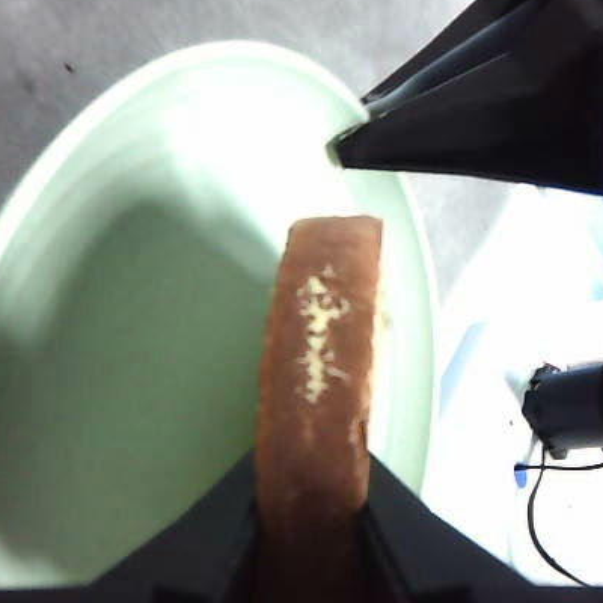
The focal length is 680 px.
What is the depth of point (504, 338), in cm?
53.6
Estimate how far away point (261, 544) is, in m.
0.099
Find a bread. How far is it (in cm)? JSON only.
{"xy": [318, 344], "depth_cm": 9.5}
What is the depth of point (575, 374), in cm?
51.6
